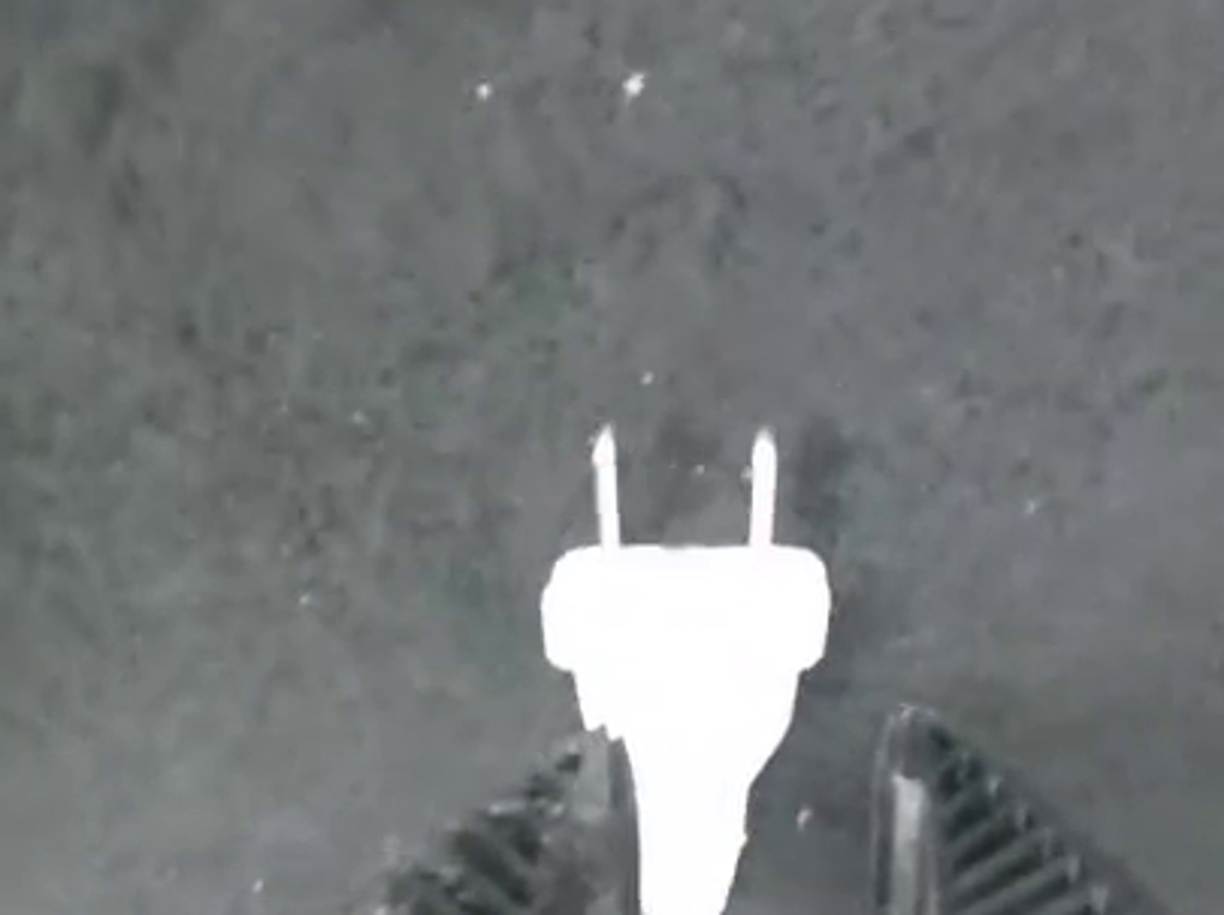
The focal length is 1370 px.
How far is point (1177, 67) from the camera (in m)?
0.108
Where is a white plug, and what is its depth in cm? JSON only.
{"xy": [687, 641], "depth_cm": 11.7}
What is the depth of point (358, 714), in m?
0.130
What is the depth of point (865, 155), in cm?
11.1
